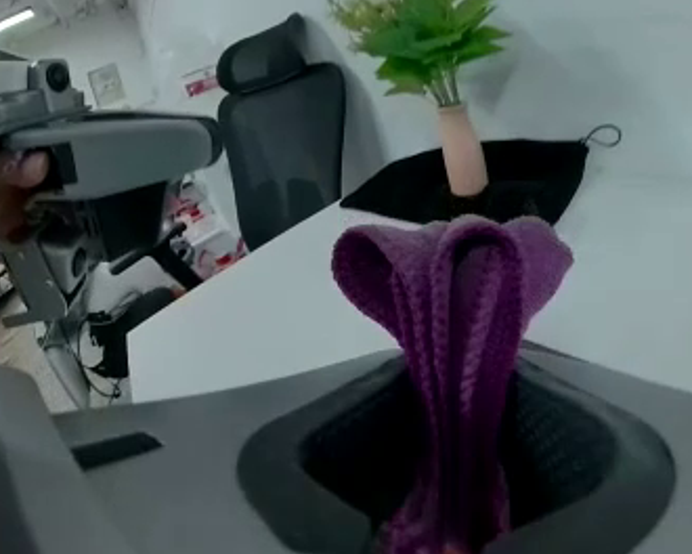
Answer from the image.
depth from camera for the point at column 653, row 74
Answer in cm. Number only. 19.5
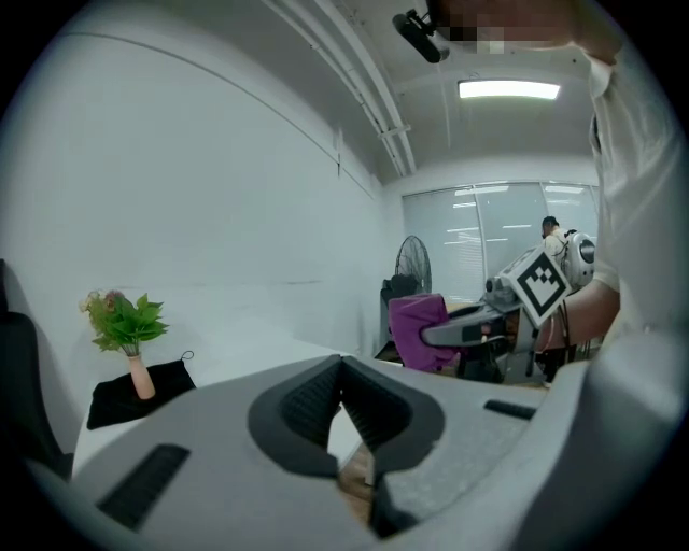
depth from camera for the point at column 273, row 211
Answer in cm. Number only. 77.9
